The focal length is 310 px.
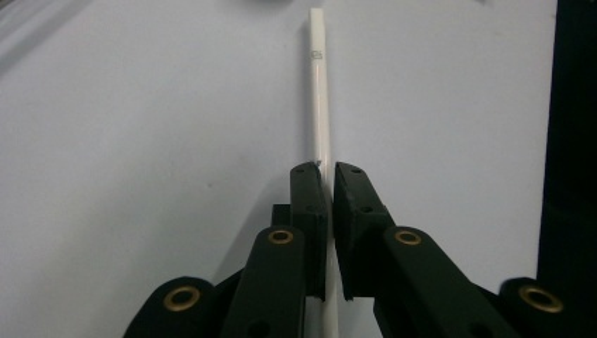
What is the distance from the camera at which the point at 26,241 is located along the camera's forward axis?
0.107 meters

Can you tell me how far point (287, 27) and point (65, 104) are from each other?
11.0cm

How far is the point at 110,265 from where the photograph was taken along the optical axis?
10.7cm

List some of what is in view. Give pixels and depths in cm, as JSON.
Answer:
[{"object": "white chopstick", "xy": [320, 92], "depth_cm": 13.9}]

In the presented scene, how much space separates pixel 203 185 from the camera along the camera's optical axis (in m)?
0.122

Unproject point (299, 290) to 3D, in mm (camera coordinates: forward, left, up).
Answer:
(54, 0, -22)

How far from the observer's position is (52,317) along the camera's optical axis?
99 mm

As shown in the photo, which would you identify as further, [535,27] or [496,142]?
[535,27]

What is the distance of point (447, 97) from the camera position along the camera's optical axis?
5.99 inches

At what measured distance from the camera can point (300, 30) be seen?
16.2cm

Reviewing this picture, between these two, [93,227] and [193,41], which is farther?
[193,41]

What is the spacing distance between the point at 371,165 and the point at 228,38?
0.095 meters

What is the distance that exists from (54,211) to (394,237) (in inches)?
4.73

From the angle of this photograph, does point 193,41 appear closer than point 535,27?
Yes

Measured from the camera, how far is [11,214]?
0.362 feet

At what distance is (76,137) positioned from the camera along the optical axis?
125mm

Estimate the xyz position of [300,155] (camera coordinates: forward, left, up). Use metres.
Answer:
(0.129, -0.001, 0.006)

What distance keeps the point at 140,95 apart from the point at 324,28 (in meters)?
0.099
